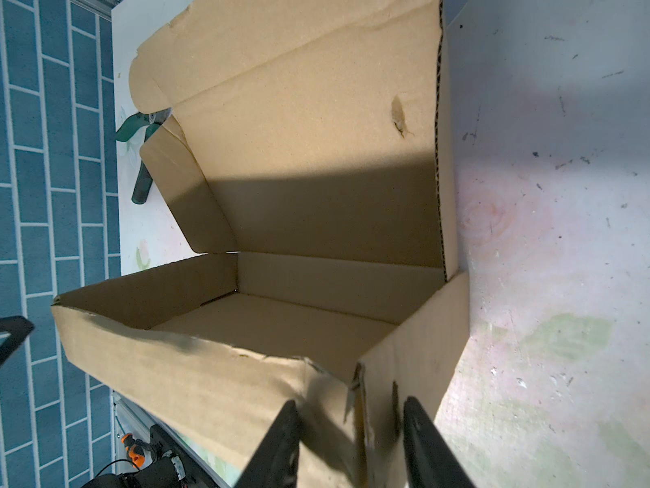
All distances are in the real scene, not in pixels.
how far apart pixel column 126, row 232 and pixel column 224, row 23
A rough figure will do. 542mm
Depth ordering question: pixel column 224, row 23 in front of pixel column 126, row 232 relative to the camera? Yes
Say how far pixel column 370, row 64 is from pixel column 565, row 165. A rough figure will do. 138mm
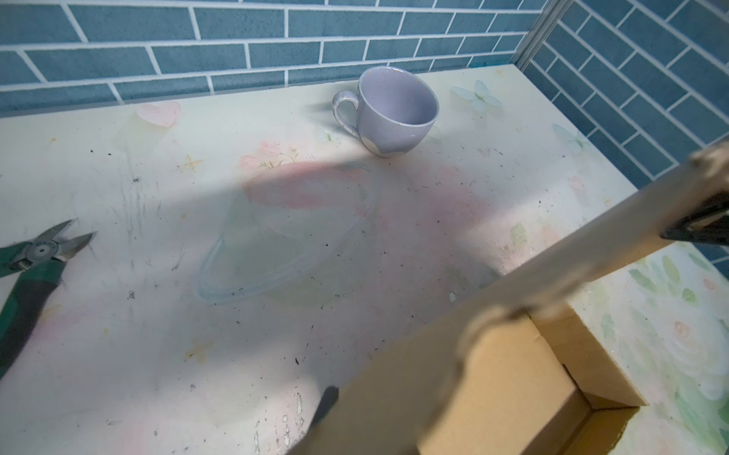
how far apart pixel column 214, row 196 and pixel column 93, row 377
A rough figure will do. 191mm
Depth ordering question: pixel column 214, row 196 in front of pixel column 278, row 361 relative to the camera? No
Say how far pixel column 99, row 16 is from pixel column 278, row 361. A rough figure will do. 411mm
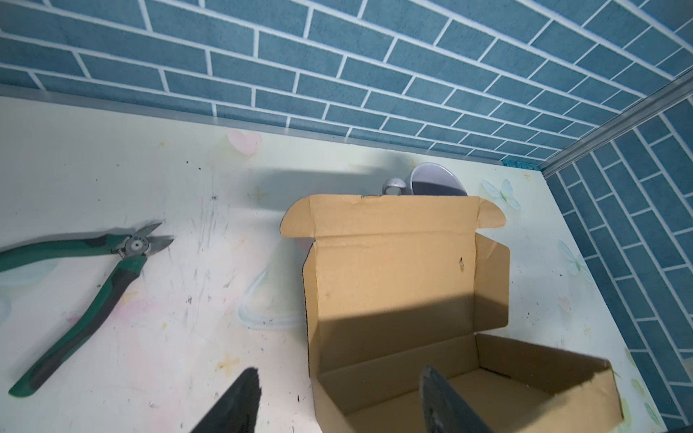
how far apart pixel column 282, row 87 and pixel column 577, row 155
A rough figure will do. 800mm
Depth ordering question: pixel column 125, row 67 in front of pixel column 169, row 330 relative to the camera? No
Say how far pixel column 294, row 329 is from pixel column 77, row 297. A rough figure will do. 235mm
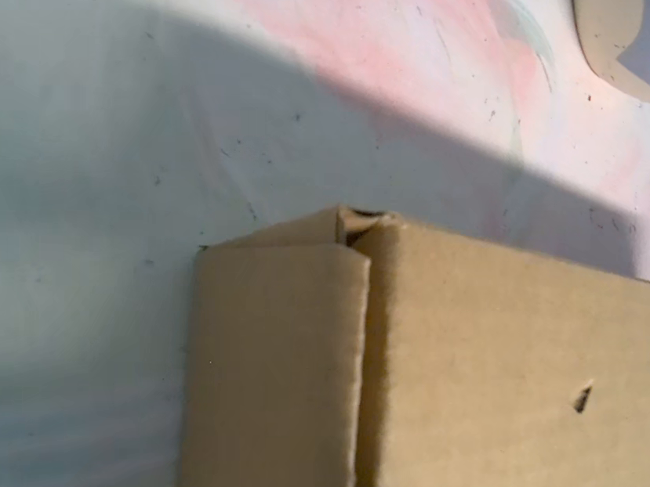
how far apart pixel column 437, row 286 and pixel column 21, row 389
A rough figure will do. 77mm
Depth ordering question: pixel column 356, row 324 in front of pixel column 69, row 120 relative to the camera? Yes
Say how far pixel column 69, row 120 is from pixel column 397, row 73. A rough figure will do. 97mm
